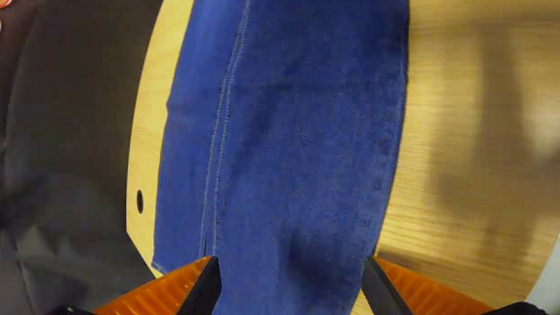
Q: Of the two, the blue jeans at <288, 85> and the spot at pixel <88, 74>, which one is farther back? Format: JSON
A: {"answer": "spot at pixel <88, 74>"}
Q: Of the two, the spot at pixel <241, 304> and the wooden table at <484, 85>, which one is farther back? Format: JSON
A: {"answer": "spot at pixel <241, 304>"}
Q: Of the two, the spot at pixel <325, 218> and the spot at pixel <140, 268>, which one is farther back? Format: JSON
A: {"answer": "spot at pixel <140, 268>"}
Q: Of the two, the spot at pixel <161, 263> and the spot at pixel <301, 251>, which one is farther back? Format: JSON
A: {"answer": "spot at pixel <161, 263>"}
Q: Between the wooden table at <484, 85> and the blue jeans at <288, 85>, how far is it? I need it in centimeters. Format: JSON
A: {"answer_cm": 15.0}
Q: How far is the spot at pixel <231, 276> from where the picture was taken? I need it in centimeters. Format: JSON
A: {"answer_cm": 27.1}
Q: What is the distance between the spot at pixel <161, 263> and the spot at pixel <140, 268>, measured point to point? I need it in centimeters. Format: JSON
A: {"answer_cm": 33.4}
